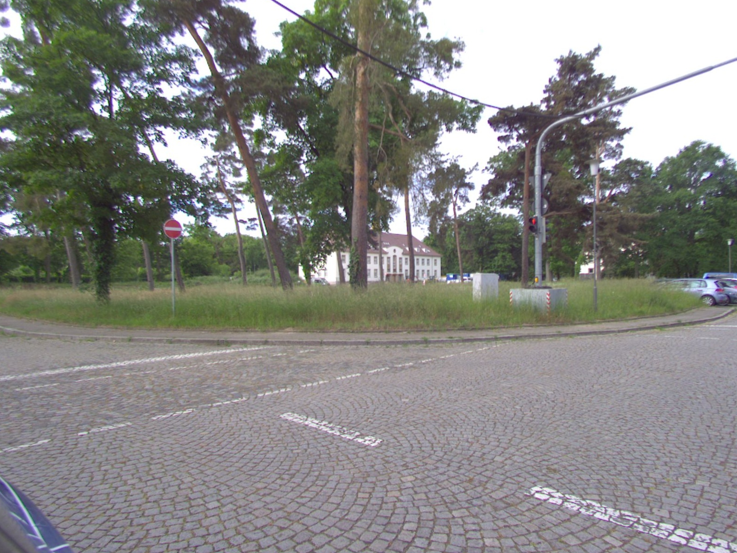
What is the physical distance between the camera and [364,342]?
1165 cm

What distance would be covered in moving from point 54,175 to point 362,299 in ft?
35.4

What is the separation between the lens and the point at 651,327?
13890 millimetres

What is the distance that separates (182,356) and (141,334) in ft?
14.8

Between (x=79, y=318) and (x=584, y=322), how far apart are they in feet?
56.4

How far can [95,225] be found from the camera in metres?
18.0

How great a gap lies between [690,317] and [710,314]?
2.42m

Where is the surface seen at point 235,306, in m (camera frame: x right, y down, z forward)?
(-4.09, 0.89, 14.56)

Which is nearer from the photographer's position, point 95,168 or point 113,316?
point 113,316

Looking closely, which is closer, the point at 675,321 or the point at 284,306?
the point at 284,306

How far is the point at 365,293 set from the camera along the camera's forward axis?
16353mm

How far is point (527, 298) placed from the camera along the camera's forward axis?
14.8m

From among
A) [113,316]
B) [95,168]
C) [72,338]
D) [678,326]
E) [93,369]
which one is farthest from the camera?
[95,168]

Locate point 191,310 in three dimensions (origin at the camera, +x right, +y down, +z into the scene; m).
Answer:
(-5.41, 1.02, 14.58)

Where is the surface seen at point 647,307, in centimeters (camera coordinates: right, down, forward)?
(1053, 113, 1705)

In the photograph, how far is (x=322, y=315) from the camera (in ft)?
45.2

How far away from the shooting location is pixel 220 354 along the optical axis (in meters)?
10.5

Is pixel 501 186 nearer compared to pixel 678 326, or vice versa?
pixel 678 326

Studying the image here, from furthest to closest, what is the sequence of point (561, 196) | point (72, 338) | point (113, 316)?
point (561, 196), point (113, 316), point (72, 338)

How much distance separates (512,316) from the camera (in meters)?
14.5

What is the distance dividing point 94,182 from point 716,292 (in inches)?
1101

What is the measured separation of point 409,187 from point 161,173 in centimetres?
865

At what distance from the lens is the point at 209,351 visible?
1089cm
